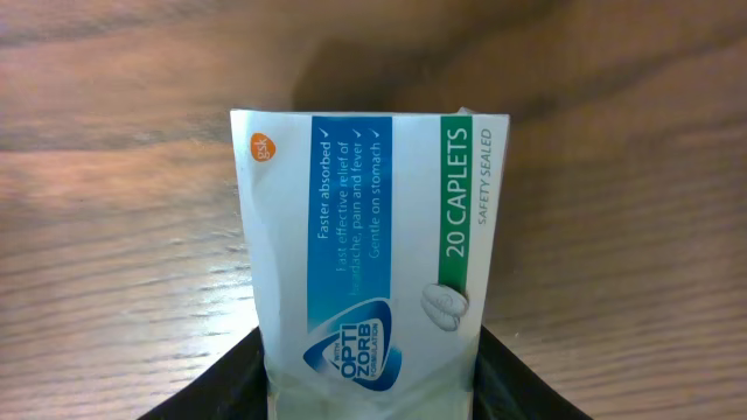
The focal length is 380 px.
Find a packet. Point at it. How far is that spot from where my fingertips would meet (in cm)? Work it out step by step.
Where the fingertips would meet: pixel (369, 347), depth ≈ 9.5 cm
Packet: pixel (369, 187), depth ≈ 6.7 cm
Forward = object depth − fingertip depth = 6.7 − 9.5 = -2.8 cm
Right of the fingertips ≈ 0.0 cm
Down from the fingertips ≈ -3.9 cm
Distance = √(forward² + right² + down²) = √((-2.8)² + 0.0² + (-3.9)²) = 4.8 cm
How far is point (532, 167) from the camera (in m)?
0.103
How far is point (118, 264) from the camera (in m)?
0.110
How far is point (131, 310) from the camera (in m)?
0.112
